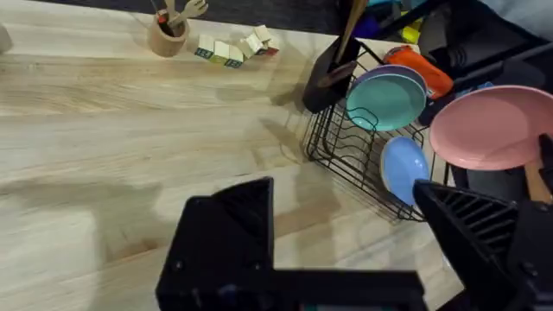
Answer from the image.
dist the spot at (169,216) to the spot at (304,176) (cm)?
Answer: The segment joining the spot at (169,216) and the spot at (304,176) has a length of 29.5 centimeters.
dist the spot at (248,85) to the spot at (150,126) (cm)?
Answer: The segment joining the spot at (248,85) and the spot at (150,126) has a length of 22.0 centimeters.
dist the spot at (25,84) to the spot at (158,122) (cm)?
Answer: The segment joining the spot at (25,84) and the spot at (158,122) has a length of 18.7 centimeters.
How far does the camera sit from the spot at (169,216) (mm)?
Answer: The range from the camera to the spot at (169,216) is 522 millimeters.
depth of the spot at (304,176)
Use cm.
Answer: From where the picture was taken, the spot at (304,176) is about 68.5 centimeters away.
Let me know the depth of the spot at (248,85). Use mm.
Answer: The spot at (248,85) has a depth from the camera of 653 millimeters.
